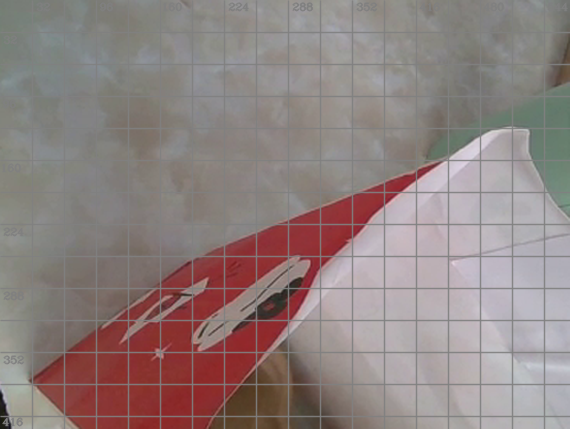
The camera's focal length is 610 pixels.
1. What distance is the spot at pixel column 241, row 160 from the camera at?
0.40 m
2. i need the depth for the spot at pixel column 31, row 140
0.34 m
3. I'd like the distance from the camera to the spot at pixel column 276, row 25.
0.43 m
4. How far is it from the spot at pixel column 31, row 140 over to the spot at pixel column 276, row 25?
0.19 m
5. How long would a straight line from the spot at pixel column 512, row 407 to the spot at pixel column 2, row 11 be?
0.33 m
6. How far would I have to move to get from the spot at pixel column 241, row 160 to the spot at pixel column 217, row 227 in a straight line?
0.05 m
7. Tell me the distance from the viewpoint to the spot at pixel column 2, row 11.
0.35 m
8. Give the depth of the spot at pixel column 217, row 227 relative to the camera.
0.38 m
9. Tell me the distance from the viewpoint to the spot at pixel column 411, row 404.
0.27 m
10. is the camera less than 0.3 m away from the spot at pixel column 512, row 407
yes
